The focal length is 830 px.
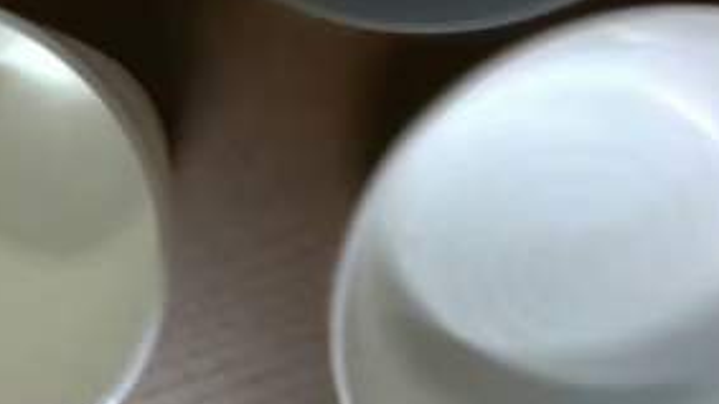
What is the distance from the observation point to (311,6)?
14.7cm

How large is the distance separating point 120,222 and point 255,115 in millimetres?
43

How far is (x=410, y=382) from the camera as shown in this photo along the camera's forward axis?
204mm

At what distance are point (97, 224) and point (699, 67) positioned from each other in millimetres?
140

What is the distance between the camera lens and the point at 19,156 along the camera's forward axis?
0.631 feet

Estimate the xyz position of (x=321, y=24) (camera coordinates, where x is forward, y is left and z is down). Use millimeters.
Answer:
(193, 9, -41)

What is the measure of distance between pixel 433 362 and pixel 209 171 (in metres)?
0.072

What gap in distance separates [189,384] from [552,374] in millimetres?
91

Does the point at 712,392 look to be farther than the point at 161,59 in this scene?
Yes

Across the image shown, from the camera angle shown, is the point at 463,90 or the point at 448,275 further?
the point at 448,275

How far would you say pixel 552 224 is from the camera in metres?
0.207

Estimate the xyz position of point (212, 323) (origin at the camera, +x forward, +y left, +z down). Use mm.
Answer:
(207, 38, 31)

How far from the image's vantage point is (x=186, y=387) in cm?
21.0

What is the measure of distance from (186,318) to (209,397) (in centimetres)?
2.2

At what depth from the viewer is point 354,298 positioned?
17.1cm

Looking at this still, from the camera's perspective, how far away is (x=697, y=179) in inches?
8.15

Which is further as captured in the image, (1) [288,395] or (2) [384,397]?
(1) [288,395]

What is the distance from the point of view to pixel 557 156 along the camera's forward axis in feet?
0.667

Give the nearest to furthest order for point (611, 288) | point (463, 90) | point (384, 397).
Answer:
1. point (463, 90)
2. point (384, 397)
3. point (611, 288)

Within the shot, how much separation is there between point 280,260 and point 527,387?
0.225 feet

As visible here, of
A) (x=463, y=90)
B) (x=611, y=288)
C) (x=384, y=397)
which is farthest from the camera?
(x=611, y=288)

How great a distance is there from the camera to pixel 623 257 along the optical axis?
0.691 feet

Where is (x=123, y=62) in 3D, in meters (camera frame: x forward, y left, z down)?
(0.190, 0.056, -0.033)
